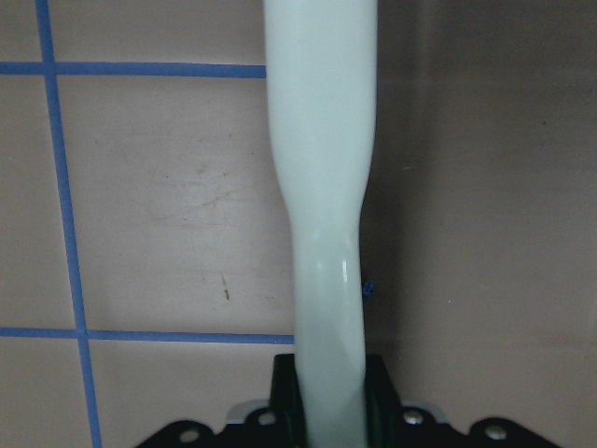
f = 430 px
- depth of the surface at (110,92): 0.352m.
- camera-to-surface at (20,117) distance: 0.357m.
- farther from viewpoint the surface at (447,229) vs the surface at (368,23): The surface at (447,229).
- the surface at (40,321) depth estimate: 0.408m.
